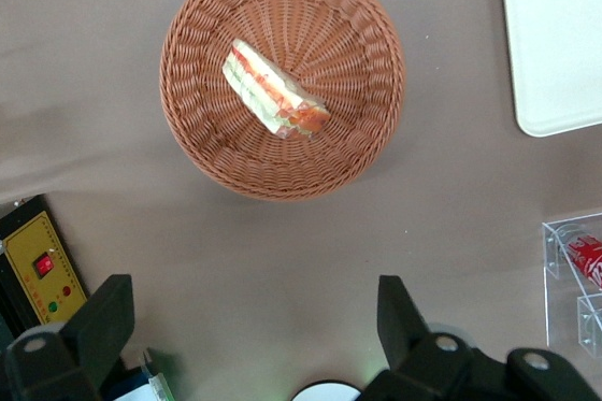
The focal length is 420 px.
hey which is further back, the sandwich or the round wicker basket The round wicker basket.
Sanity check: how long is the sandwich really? 0.143 m.
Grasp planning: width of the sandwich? 0.056 m.
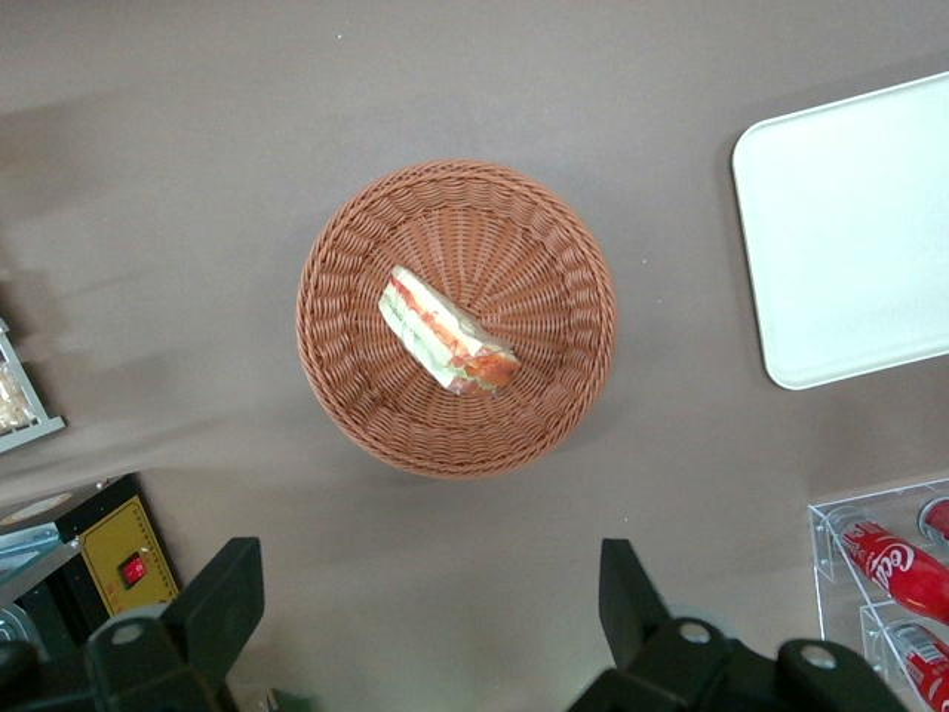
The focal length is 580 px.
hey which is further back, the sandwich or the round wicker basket The round wicker basket.
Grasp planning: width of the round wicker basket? 0.291 m.
